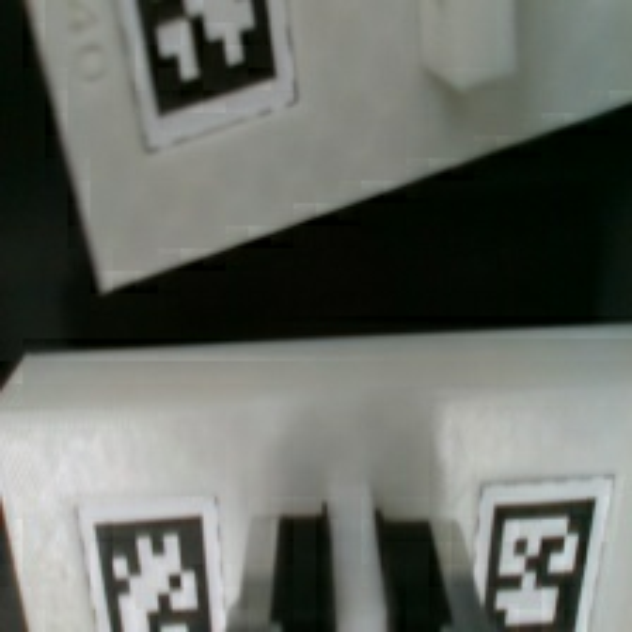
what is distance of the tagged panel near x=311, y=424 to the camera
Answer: That's 0.070 metres.
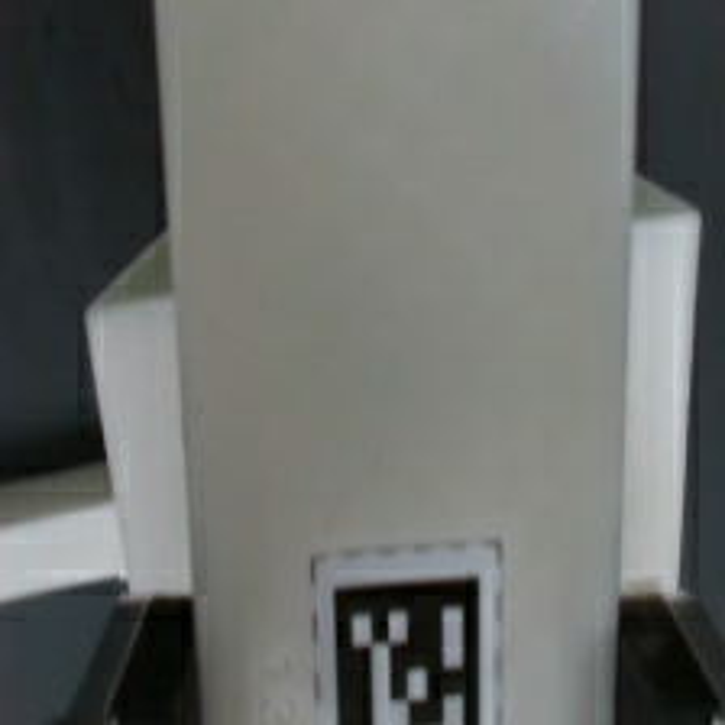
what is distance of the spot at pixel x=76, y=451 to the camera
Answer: That's 0.257 metres.
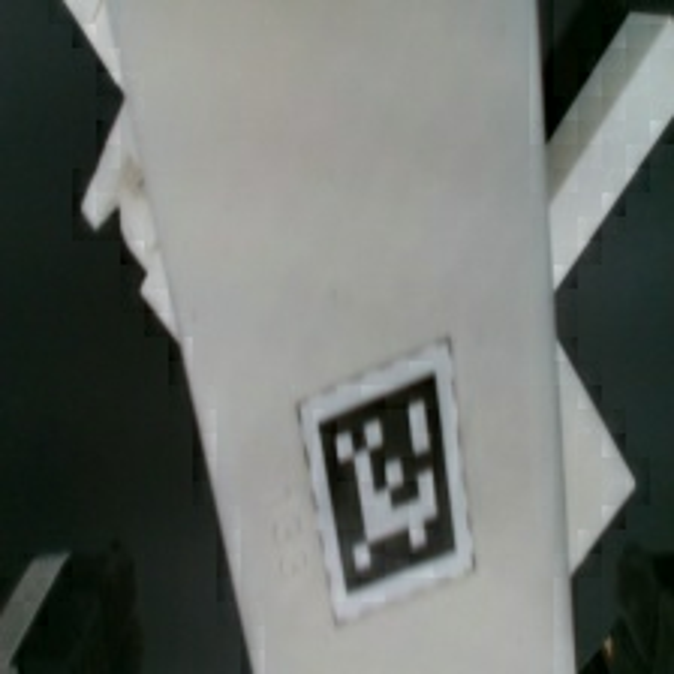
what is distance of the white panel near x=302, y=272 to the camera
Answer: That's 0.070 metres.
